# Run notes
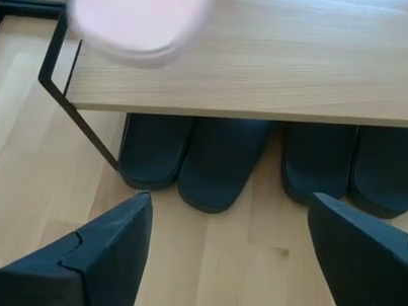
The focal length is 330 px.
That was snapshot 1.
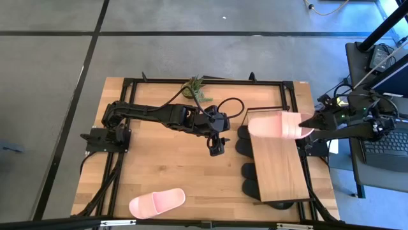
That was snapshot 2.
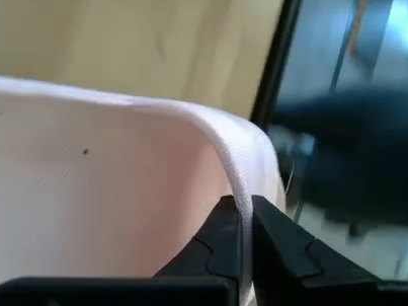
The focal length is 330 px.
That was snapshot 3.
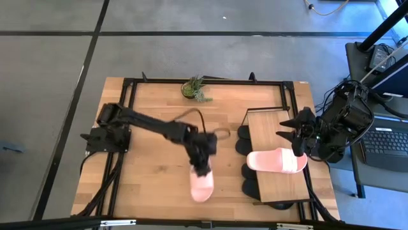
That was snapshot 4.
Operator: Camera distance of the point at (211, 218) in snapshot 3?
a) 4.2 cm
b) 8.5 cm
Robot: b
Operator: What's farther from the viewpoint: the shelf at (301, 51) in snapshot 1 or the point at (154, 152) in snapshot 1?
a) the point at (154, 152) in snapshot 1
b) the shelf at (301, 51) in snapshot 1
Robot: a
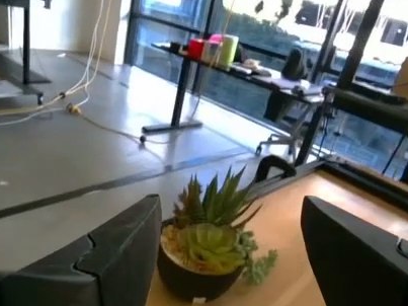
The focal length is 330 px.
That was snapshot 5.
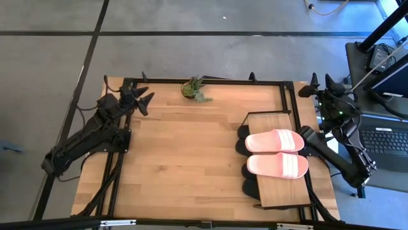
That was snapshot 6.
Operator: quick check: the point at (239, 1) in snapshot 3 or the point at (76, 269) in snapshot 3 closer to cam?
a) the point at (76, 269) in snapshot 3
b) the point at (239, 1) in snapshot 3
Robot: a
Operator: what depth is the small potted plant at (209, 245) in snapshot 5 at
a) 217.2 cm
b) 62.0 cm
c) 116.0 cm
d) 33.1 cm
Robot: d
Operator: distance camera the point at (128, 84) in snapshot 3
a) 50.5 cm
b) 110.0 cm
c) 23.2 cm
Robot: c
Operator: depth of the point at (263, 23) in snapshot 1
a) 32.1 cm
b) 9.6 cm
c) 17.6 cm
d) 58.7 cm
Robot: a
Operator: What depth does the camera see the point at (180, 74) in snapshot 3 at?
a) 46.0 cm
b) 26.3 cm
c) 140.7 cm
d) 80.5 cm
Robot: b
